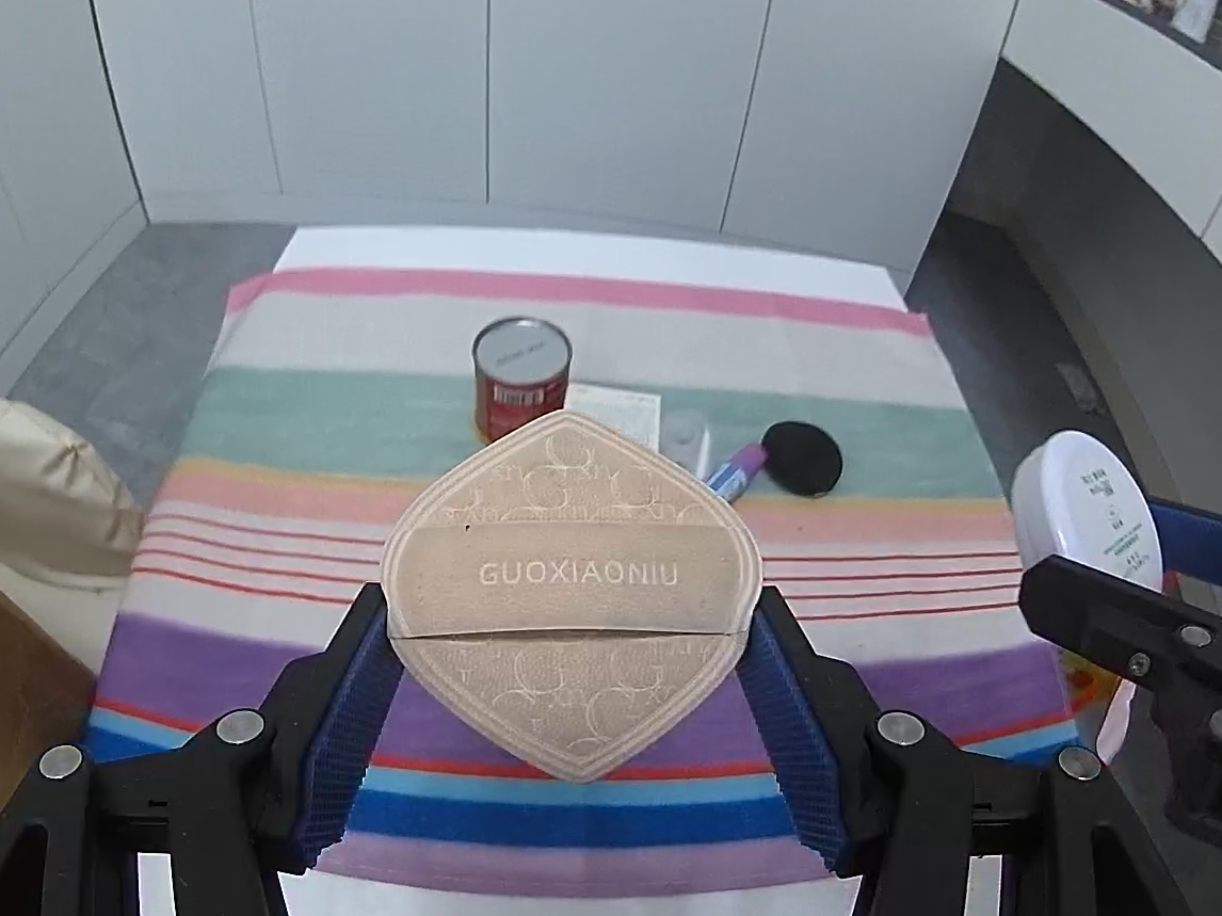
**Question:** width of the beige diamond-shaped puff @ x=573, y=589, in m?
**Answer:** About 0.063 metres across.

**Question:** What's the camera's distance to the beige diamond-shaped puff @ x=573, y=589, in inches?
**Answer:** Its depth is about 4.4 inches.

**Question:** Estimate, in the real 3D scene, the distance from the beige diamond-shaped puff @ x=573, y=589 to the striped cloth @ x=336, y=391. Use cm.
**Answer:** approx 33.9 centimetres

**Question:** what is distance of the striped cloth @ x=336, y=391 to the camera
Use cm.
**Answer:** Around 41.1 centimetres.

